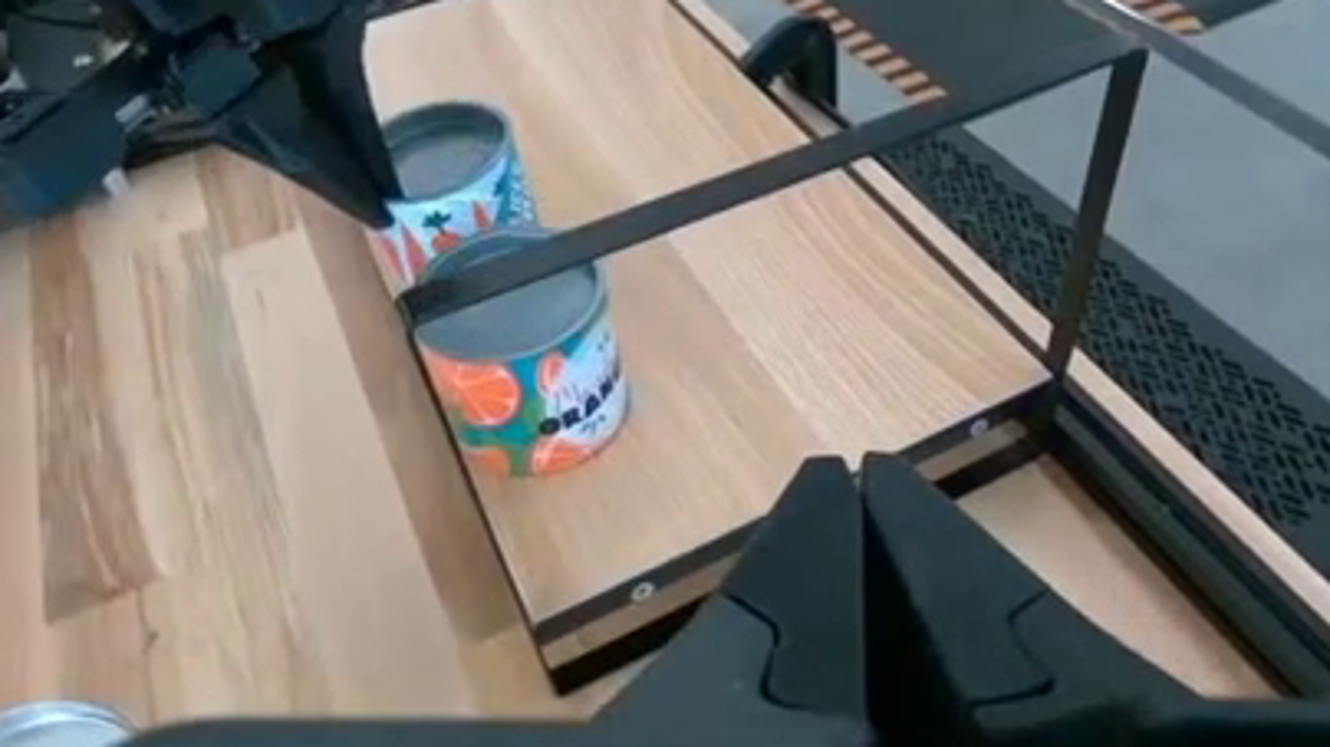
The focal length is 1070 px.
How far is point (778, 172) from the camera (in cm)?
25.4
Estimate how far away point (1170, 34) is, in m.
2.283
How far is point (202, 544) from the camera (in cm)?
40.7
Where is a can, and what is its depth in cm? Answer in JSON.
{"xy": [452, 143], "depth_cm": 40.9}
